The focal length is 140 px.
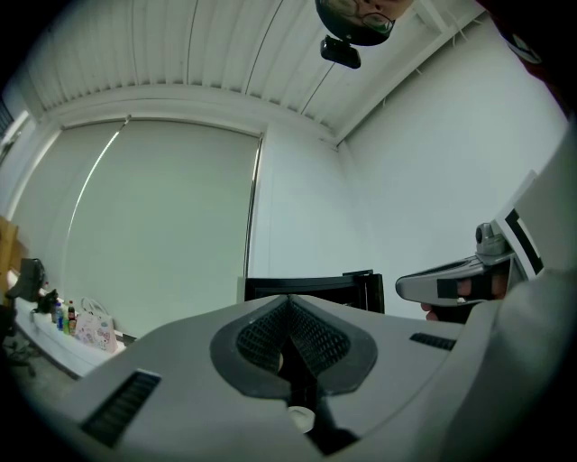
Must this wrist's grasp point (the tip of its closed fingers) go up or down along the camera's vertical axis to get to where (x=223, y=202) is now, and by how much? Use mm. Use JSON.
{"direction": "up", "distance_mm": 277}

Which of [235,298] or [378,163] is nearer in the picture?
[235,298]

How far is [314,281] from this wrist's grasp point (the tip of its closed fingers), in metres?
0.283

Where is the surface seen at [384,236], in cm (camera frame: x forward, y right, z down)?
(112.4, 91.5, 8.2)

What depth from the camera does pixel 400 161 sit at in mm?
998

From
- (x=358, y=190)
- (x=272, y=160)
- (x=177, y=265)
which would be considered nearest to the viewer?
(x=177, y=265)

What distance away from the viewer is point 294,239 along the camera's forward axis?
1032 millimetres

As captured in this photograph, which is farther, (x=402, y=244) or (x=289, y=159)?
(x=289, y=159)

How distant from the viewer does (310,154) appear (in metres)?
1.449

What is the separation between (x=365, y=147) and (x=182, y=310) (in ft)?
8.010

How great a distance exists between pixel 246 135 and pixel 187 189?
3.106 feet

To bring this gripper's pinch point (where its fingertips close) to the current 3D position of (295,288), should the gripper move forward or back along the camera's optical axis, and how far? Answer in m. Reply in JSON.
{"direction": "forward", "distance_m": 0.226}

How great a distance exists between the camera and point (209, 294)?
882 millimetres

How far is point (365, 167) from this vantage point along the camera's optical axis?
139.0 centimetres

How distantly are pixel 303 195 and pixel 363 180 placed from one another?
80.3 cm

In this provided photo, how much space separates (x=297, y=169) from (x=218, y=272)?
1.167 meters

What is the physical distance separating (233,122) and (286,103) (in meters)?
0.707

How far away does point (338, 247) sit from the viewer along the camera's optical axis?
1.200 m

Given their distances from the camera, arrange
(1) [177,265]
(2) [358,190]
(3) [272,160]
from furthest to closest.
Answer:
(2) [358,190] → (3) [272,160] → (1) [177,265]

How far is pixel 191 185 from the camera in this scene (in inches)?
40.24

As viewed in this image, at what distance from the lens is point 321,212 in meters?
1.235

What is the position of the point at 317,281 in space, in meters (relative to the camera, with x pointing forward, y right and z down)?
(0.371, 0.087, 0.155)

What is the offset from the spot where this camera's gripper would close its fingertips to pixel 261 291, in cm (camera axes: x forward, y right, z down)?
(18.4, -6.9, 9.4)

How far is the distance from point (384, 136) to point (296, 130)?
105.1cm

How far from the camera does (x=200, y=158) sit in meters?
1.111

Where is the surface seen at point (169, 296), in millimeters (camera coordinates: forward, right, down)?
(746, -870, 502)

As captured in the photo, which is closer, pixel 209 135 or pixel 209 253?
pixel 209 253
